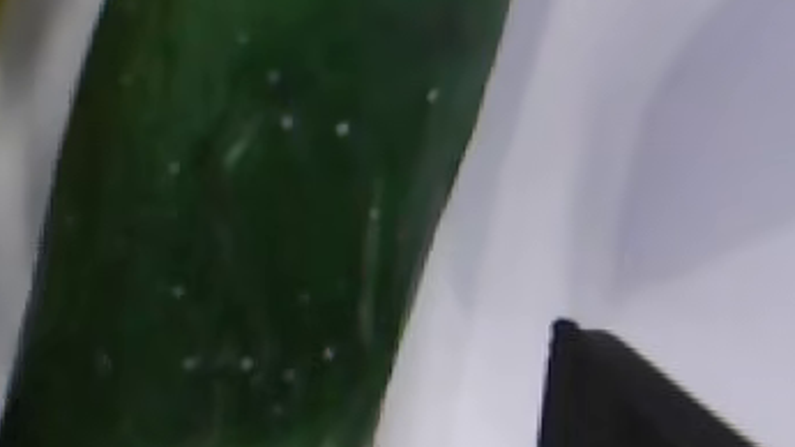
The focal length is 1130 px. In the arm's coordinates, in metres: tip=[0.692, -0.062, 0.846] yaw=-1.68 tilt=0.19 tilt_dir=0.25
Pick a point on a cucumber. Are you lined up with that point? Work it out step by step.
Cucumber: pixel (279, 190)
Going straight down, the gripper lands at: (250, 409)
Offset right in the picture ≈ 0.003 m
Offset up in the picture ≈ 0.027 m
Picture right, in the arm's axes = (cos(yaw), sin(yaw)) = (cos(-1.68), sin(-1.68)) = (-0.109, -0.994)
Picture up, in the arm's axes = (-sin(yaw), cos(yaw)) = (0.994, -0.109)
Move = offset right × picture right + offset up × picture up = 0.003 × (-0.109, -0.994) + 0.027 × (0.994, -0.109) = (0.027, -0.006) m
Goal = tip + move = (0.692, -0.062) + (0.027, -0.006) = (0.719, -0.068) m
Length of the move = √(0.027² + (-0.006)²) = 0.028 m
Lined up (within 0.02 m)? 0.028 ≥ 0.02, so no
